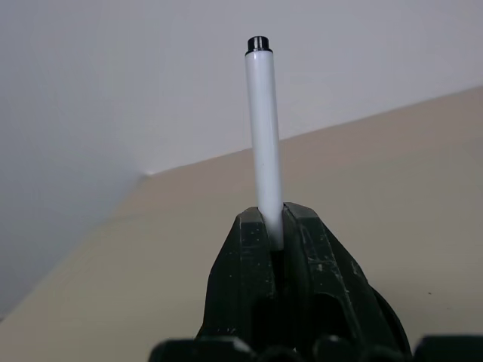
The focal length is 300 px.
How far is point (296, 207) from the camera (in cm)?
8.8
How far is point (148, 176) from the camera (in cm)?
74.3
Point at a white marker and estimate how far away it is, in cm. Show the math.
Position in the image: (263, 136)
Opposite edges: (257, 36), (274, 248)
Span in the image = √((274 − 257)² + (248 − 36)²) = 213 px
Actual span ≈ 6.2 cm
Depth = focal length × actual span ÷ span in the image = 300 × 6.2 ÷ 213 = 8.7 cm
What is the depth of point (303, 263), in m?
0.066
